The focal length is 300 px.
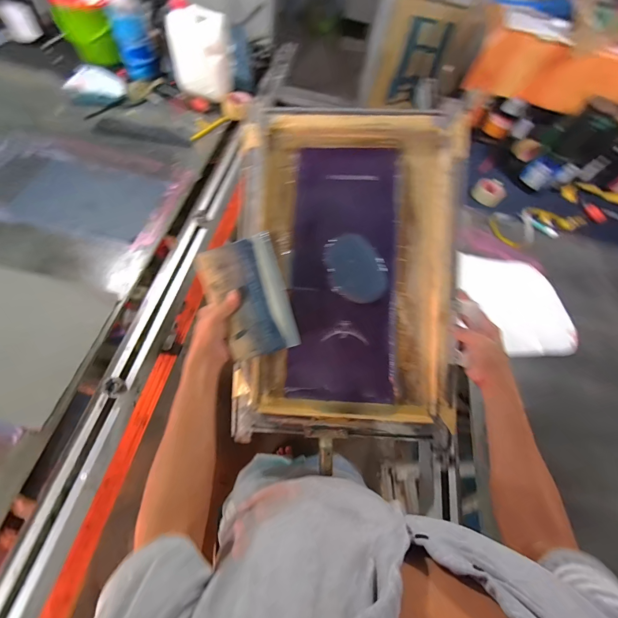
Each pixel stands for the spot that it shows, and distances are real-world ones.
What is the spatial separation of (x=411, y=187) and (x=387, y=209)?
0.196 ft

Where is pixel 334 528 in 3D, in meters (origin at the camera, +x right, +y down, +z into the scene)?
(0.023, 0.203, 0.279)

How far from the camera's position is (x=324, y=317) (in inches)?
23.80

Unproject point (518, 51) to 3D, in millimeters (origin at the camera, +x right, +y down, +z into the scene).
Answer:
(674, -827, 960)

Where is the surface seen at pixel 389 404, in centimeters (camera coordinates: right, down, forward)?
(15.6, 18.5, 58.5)

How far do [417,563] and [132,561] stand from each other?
25.5cm

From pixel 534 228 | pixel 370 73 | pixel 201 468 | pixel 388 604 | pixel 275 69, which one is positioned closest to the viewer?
pixel 388 604

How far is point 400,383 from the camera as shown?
59.0 cm

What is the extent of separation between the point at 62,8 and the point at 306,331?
139.3cm

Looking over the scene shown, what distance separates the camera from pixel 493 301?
2.972ft

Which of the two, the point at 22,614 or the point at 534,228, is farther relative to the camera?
the point at 534,228

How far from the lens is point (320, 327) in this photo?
605 mm

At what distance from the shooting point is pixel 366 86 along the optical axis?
2.335 meters

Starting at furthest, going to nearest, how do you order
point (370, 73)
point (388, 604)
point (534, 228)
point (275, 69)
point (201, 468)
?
point (370, 73)
point (275, 69)
point (534, 228)
point (201, 468)
point (388, 604)

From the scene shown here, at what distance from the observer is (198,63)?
103.0 cm

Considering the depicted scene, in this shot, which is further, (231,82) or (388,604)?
(231,82)

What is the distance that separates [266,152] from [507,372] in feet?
1.942

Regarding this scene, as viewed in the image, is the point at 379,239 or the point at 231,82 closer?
the point at 379,239

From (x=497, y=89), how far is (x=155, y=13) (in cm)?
138.5

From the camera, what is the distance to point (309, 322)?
0.604 metres

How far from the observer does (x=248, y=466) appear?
0.706m

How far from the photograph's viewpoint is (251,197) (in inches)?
23.11

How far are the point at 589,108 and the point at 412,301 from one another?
0.966m
